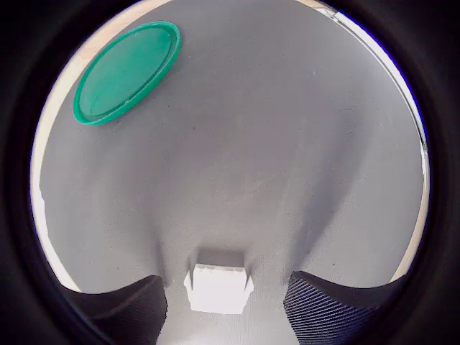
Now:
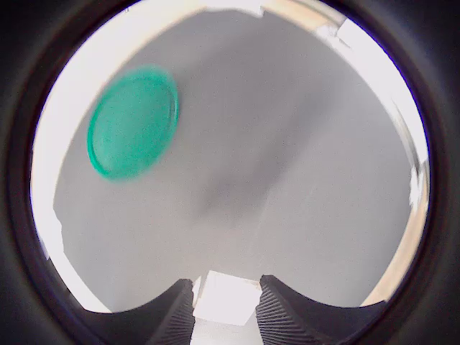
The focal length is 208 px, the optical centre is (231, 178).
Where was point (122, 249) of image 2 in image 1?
[97, 220]
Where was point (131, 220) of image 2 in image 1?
[109, 177]
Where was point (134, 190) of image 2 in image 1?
[115, 136]
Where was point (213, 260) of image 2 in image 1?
[219, 232]
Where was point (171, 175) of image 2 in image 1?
[164, 111]
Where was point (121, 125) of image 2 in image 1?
[113, 70]
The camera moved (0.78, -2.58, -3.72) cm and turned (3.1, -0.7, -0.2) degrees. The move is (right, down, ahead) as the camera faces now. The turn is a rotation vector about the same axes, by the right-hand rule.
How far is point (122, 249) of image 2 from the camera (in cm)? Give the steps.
Match in image 1: (97, 220)
Lens distortion: too large to triangulate
Depth ≈ 12.3 cm
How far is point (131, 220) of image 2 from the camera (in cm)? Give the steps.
Match in image 1: (109, 177)
Lens distortion: too large to triangulate
Depth ≈ 12.5 cm
